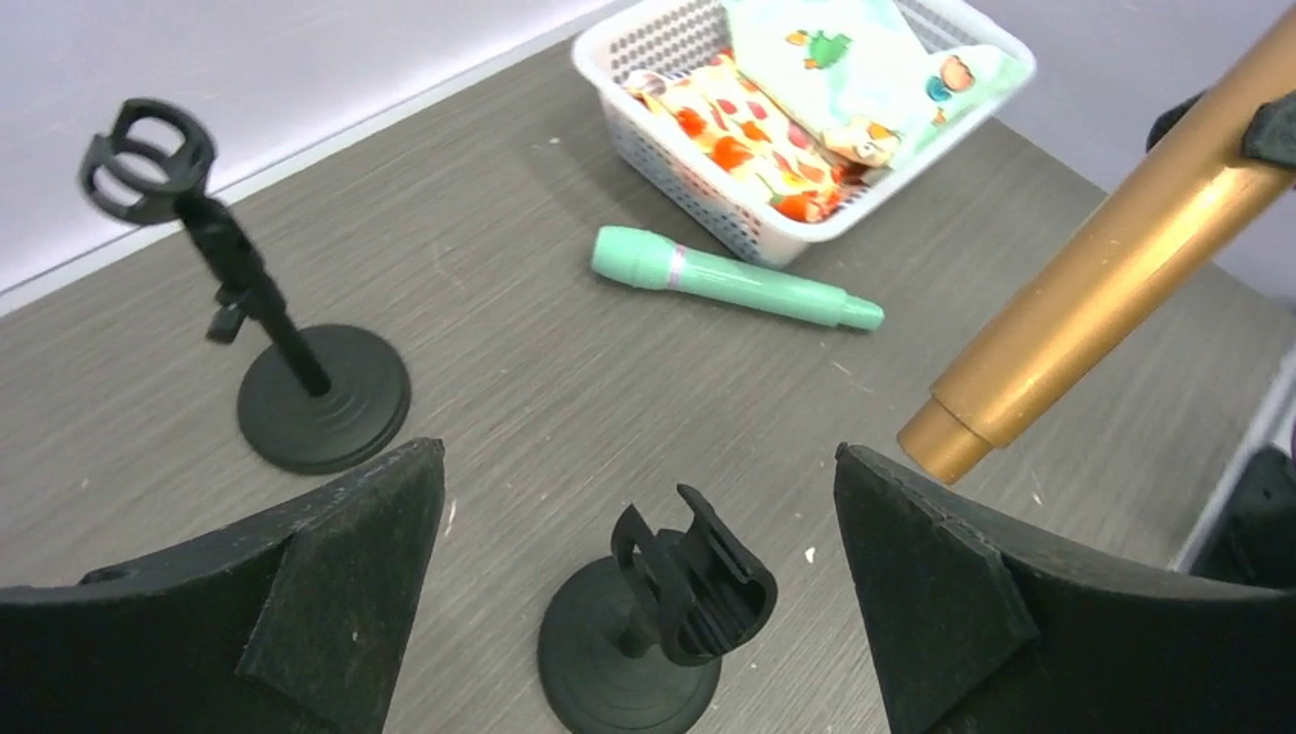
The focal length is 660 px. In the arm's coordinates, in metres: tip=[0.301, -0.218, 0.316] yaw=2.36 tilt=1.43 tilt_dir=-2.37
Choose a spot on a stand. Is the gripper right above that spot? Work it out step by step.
Stand: at (668, 604)
Where the gripper would land: (614, 556)
Gap right in the image ≈ 0.015 m
Gap up in the image ≈ -0.018 m
Image right, in the arm's axes = (cos(yaw), sin(yaw)) = (cos(2.36), sin(2.36)) = (-0.710, 0.704)
Image up, in the arm's axes = (-sin(yaw), cos(yaw)) = (-0.704, -0.710)
Move = gap right × image right + gap up × image up = 0.015 × (-0.710, 0.704) + (-0.018) × (-0.704, -0.710) = (0.002, 0.023) m
Goal = tip + move = (0.301, -0.218) + (0.002, 0.023) = (0.303, -0.195) m
Distance to move = √(0.002² + 0.023²) = 0.023 m
Lined up (within 0.02 m)? 0.023 ≥ 0.02, so no
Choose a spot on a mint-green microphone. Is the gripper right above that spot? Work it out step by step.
Mint-green microphone: at (650, 263)
Where the gripper would land: (614, 556)
Gap right in the image ≈ 0.031 m
Gap up in the image ≈ 0.270 m
Image right, in the arm's axes = (cos(yaw), sin(yaw)) = (cos(2.36), sin(2.36)) = (-0.710, 0.704)
Image up, in the arm's axes = (-sin(yaw), cos(yaw)) = (-0.704, -0.710)
Move = gap right × image right + gap up × image up = 0.031 × (-0.710, 0.704) + 0.270 × (-0.704, -0.710) = (-0.212, -0.170) m
Goal = tip + move = (0.301, -0.218) + (-0.212, -0.170) = (0.089, -0.388) m
Distance to move = √((-0.212)² + (-0.170)²) = 0.272 m
Lined up (within 0.02 m)? 0.272 ≥ 0.02, so no
